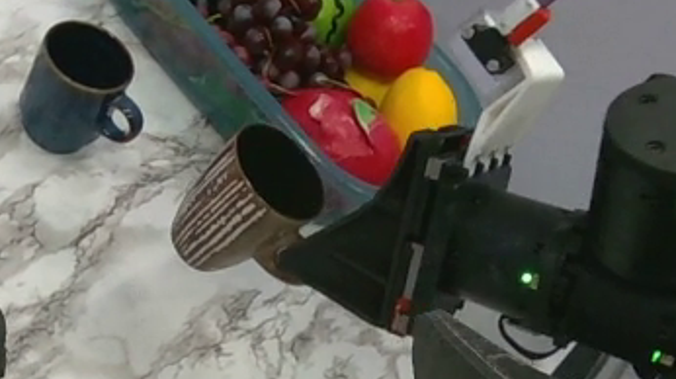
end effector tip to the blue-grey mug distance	38.7 cm
